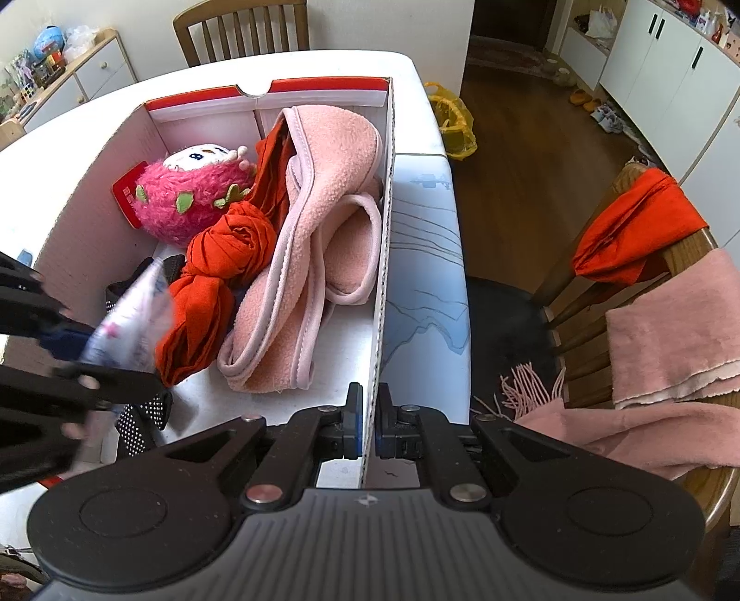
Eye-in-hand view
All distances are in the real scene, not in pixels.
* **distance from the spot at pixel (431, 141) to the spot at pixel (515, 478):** 329 mm
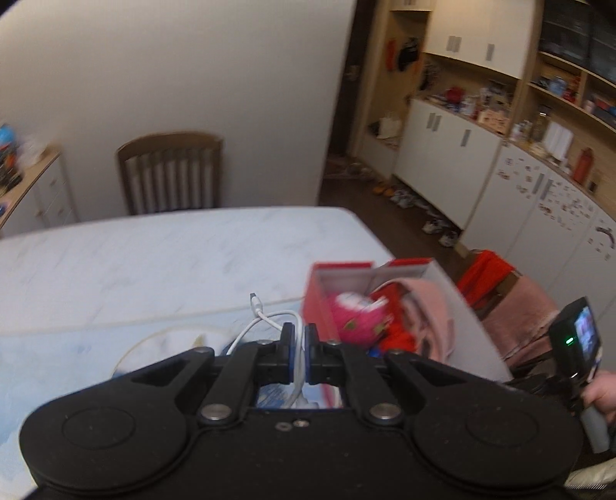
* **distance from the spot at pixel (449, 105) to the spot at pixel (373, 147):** 950 mm
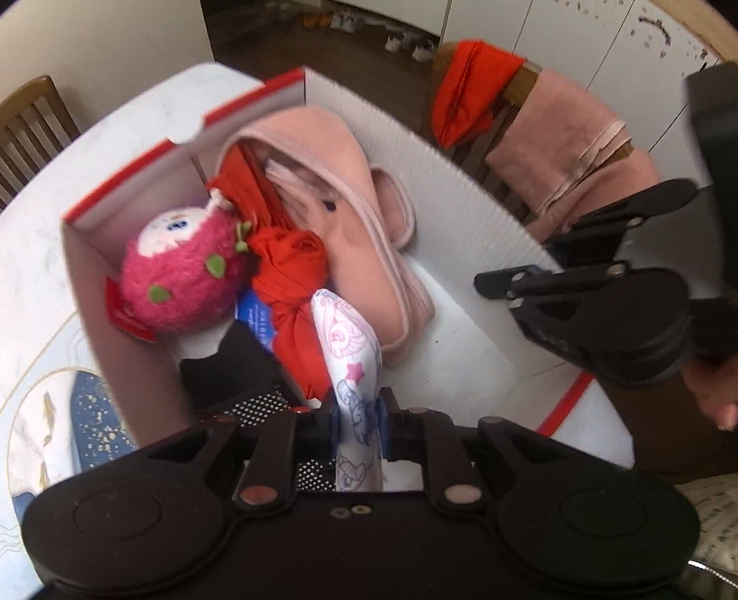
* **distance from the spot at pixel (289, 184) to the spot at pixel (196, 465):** 183 mm
